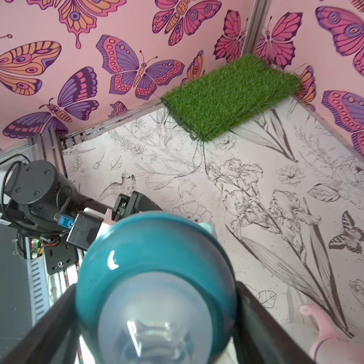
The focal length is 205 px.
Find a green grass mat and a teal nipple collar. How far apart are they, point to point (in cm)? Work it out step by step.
Green grass mat: at (228, 94), depth ≈ 59.7 cm
Teal nipple collar: at (153, 252), depth ≈ 7.1 cm
Difference in the image plane ≈ 33.1 cm
Depth difference = 59.7 - 7.1 = 52.6 cm
Straight-line distance = √(difference in the image plane² + depth difference²) = √(33.1² + 52.6²) = 62.1 cm
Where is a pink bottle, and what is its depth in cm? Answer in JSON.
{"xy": [327, 347], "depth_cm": 25.6}
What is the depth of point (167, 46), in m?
0.611
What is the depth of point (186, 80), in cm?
74.3
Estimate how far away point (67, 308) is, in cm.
7.3
